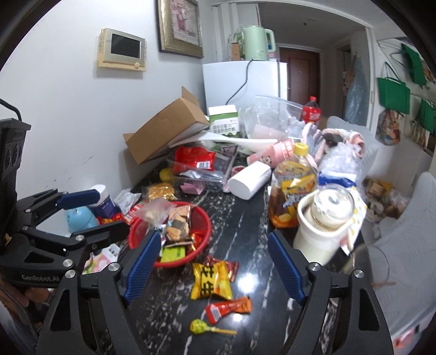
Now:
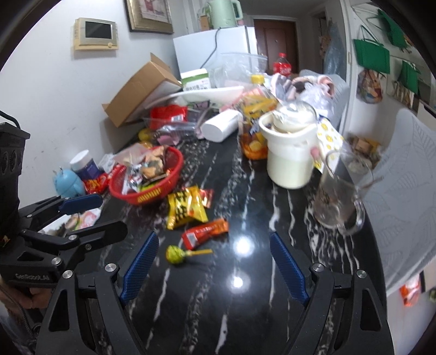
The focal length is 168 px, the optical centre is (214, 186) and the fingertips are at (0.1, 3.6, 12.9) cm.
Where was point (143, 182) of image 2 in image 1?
[166, 244]
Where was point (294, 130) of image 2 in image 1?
[332, 226]
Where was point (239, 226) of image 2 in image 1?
[260, 303]
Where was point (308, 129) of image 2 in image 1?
[345, 226]
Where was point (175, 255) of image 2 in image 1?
[199, 329]
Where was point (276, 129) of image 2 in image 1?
[313, 217]
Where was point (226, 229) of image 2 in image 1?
[249, 309]
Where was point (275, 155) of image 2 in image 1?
[306, 241]
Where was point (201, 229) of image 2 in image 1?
[225, 305]
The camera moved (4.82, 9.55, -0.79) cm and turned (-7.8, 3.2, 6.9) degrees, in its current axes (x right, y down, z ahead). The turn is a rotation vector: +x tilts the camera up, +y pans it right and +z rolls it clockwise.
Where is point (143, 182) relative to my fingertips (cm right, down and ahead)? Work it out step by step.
Same point in image 1: (166, 244)
Lens distortion: too large to triangulate
Depth ≈ 34.3 cm
Right of the camera ≈ -15.5 cm
Down from the camera ≈ -0.8 cm
Offset = (right, down, depth) - fingertips = (-15.5, -0.8, 34.3) - (0.1, 3.6, 12.9) = (-15.6, -4.4, 21.4) cm
Would closing now pinch that exact spot? no
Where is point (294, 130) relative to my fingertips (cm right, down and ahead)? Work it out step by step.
Same point in image 1: (332, 226)
Lens distortion: too large to triangulate
Depth ≈ 22.7 cm
Right of the camera ≈ 12.2 cm
Down from the camera ≈ -8.6 cm
Offset = (right, down, depth) - fingertips = (12.2, -8.6, 22.7) - (0.1, 3.6, 12.9) = (12.1, -12.2, 9.8) cm
Would closing now pinch that exact spot? no
